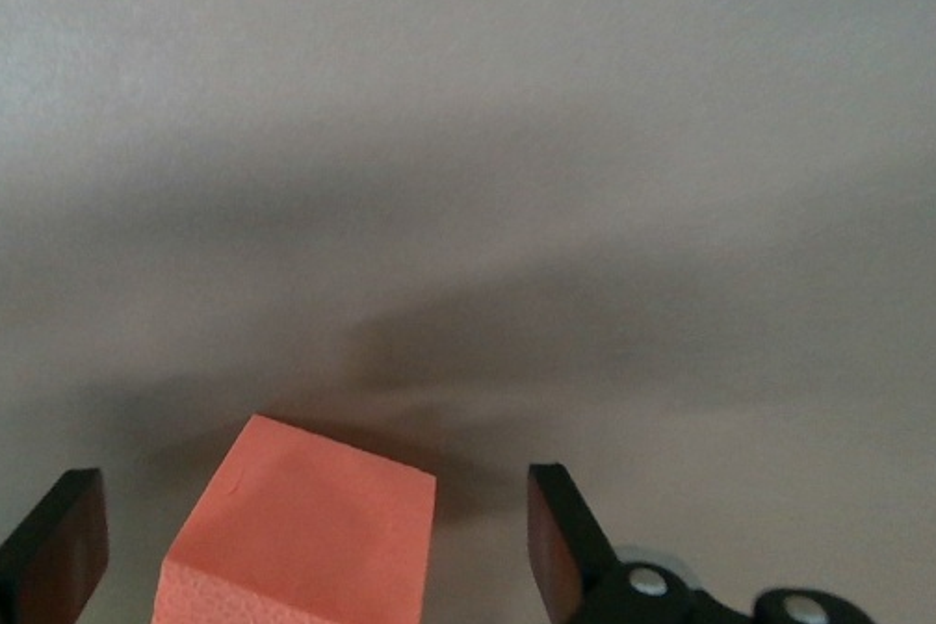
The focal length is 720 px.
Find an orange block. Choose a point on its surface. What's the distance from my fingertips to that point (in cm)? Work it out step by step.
Where the fingertips would meet: at (319, 476), depth ≈ 16.4 cm
Orange block: at (298, 559), depth ≈ 16.5 cm
Ahead = object depth - fingertip depth = 16.5 - 16.4 = 0.1 cm
Right of the fingertips ≈ -0.5 cm
Down from the fingertips ≈ 2.0 cm
Distance = sqrt(ahead^2 + right^2 + down^2) = sqrt(0.1^2 + (-0.5)^2 + 2.0^2) = 2.1 cm
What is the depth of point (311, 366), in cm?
20.7
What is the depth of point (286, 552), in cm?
16.6
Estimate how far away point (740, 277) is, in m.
0.178
